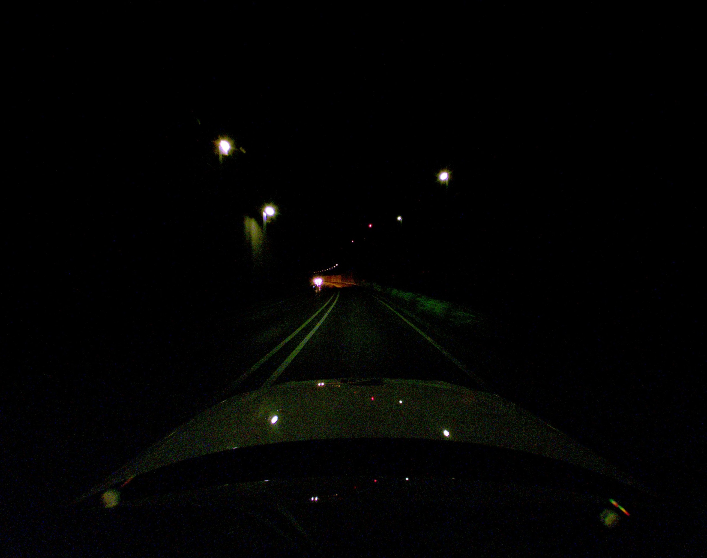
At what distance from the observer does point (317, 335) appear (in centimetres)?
686

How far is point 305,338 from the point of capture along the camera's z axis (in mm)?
6611

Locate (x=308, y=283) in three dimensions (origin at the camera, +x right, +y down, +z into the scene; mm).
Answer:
(-8423, 986, 44530)

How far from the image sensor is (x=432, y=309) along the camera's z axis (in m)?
9.11

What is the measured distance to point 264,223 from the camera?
21.2 metres

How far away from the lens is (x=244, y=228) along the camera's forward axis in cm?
1715

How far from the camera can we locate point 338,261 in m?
54.9

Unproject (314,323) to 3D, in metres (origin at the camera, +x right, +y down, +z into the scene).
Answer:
(-1.45, 1.51, 8.77)

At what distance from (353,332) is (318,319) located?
264 centimetres

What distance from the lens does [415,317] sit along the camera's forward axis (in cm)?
958

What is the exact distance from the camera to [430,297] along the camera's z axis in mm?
9771

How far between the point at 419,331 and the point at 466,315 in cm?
138

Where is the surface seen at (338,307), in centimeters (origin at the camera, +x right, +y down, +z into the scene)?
(-105, 156, 1372)

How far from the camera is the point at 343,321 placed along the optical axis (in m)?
9.20
